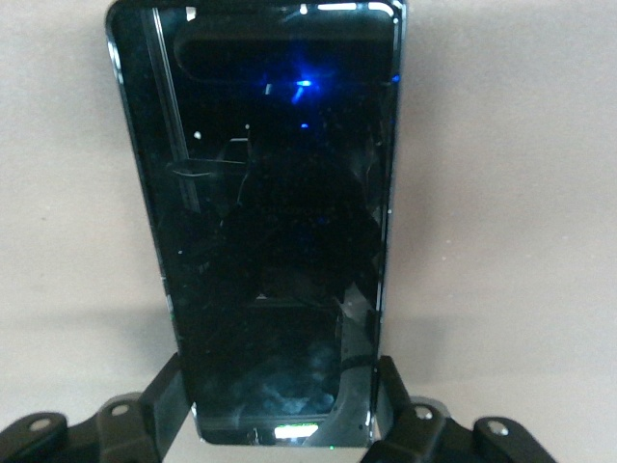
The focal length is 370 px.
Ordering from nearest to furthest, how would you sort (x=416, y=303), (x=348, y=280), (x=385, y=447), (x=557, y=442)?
(x=385, y=447) → (x=348, y=280) → (x=416, y=303) → (x=557, y=442)

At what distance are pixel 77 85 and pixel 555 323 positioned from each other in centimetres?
18.1

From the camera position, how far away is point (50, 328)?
0.488 ft

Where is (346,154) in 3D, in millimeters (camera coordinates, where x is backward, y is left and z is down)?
(-93, -9, -19)

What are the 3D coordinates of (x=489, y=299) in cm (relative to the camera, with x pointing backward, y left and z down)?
(-13.6, -6.5, 2.4)

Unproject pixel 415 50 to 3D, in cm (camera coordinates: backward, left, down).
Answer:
(-9.9, -2.8, -4.9)

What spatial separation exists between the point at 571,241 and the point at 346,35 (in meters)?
0.10

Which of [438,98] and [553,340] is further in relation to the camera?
[553,340]

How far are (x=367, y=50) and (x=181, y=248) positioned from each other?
0.231 ft

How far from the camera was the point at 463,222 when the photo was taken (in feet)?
0.40

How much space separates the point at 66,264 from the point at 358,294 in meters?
0.10

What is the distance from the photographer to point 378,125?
9.0cm

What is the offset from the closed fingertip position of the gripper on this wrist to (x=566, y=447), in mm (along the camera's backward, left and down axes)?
(-11, -132, 42)

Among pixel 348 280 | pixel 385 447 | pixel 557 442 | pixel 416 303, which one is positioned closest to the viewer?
pixel 385 447

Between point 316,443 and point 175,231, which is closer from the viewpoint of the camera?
point 175,231

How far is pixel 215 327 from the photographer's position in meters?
0.12

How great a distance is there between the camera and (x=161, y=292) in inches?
5.45

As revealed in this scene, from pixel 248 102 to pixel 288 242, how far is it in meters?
0.04

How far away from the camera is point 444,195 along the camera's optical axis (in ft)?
0.39

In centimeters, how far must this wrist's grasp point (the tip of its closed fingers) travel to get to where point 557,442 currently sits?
13.3

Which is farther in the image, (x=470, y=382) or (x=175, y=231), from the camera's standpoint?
(x=470, y=382)

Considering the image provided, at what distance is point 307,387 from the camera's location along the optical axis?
0.13 m

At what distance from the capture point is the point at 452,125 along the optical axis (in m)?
0.11

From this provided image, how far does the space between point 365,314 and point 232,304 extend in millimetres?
41

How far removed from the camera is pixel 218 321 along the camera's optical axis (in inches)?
4.63

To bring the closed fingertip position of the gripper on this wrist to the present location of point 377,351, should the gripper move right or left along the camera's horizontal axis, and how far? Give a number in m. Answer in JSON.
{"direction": "right", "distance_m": 0.033}

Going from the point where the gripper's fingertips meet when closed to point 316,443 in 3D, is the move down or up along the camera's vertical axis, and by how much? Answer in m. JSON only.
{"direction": "down", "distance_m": 0.021}
